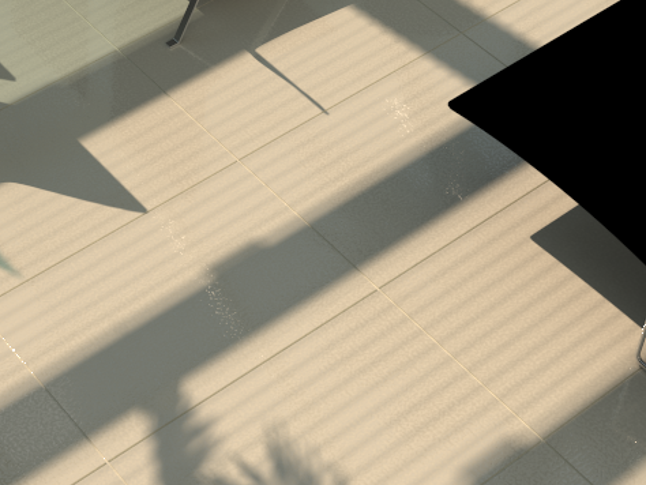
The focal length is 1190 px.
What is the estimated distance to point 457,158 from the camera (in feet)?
15.2

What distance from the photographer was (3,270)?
14.1 feet

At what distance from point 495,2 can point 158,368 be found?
2267mm

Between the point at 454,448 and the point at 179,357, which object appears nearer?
the point at 454,448

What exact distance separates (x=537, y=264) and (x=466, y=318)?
355 millimetres

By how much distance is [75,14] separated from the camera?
526 cm

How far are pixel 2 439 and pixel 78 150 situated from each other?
132cm

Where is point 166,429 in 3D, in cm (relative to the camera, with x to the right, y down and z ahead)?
(-51, 60, 382)

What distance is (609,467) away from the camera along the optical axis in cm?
369

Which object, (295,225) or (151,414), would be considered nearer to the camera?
(151,414)

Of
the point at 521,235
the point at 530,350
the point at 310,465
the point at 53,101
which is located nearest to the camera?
the point at 310,465

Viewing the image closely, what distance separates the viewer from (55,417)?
152 inches

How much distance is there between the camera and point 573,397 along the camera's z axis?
3.89 m

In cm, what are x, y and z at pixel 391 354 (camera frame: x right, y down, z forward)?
(23, 38, 402)

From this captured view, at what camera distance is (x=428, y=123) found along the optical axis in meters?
4.77

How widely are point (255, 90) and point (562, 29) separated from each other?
1285mm

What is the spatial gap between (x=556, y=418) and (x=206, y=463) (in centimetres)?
114

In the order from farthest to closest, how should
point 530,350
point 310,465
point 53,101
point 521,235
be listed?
point 53,101
point 521,235
point 530,350
point 310,465

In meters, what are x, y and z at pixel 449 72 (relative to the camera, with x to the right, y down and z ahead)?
(0.50, -0.65, 4.97)

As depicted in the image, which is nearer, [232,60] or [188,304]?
[188,304]

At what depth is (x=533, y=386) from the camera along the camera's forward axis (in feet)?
12.9

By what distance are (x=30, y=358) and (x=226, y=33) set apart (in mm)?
1763

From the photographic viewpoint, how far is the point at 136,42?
513 cm
